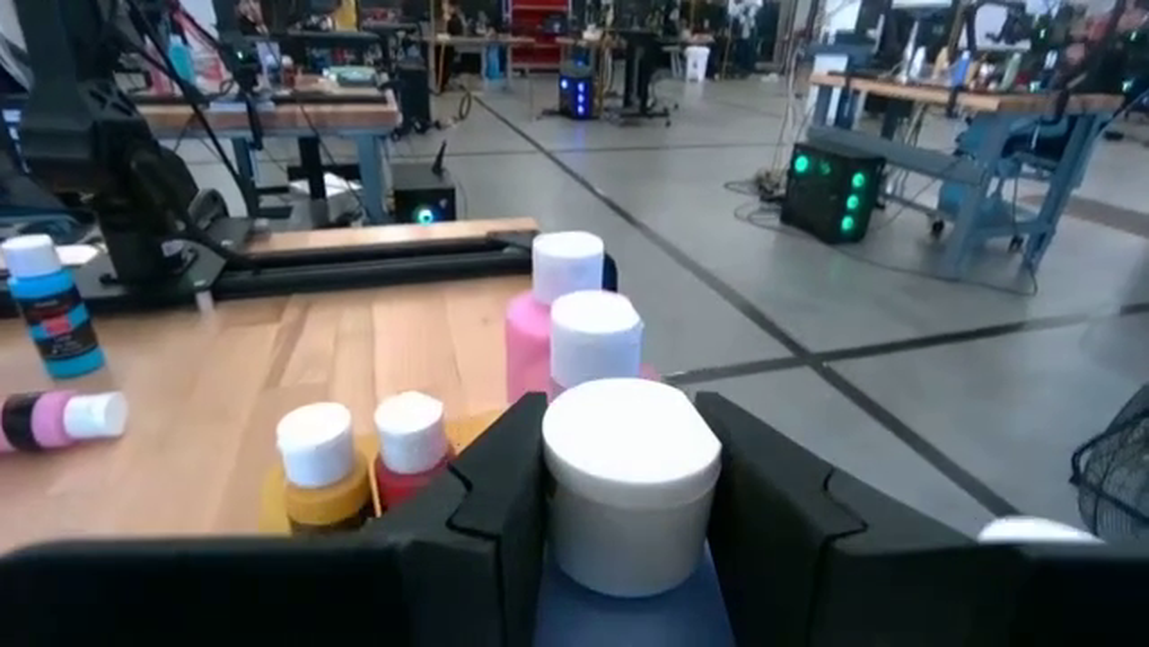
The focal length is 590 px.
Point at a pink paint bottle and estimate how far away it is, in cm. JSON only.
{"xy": [54, 419], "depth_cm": 34.3}
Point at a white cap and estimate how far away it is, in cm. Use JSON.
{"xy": [408, 414], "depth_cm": 23.1}
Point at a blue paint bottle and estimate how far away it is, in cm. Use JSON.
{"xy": [42, 286], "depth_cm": 39.4}
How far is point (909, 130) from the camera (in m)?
3.583
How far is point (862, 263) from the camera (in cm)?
298.4
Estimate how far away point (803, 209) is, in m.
3.437
